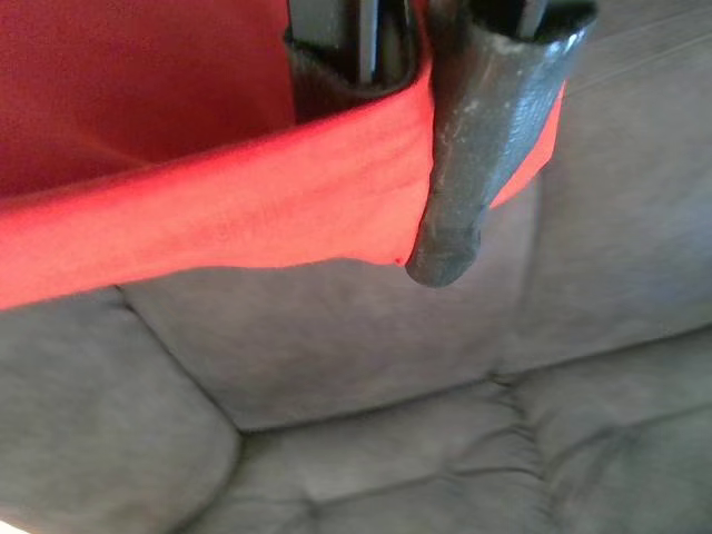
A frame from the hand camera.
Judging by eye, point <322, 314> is 0.521m from the camera.
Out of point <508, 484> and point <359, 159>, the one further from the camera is point <508, 484>.
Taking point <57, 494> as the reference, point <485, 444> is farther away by 0.265m.
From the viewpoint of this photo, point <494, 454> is 0.755m away.
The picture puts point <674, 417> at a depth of 0.775m.
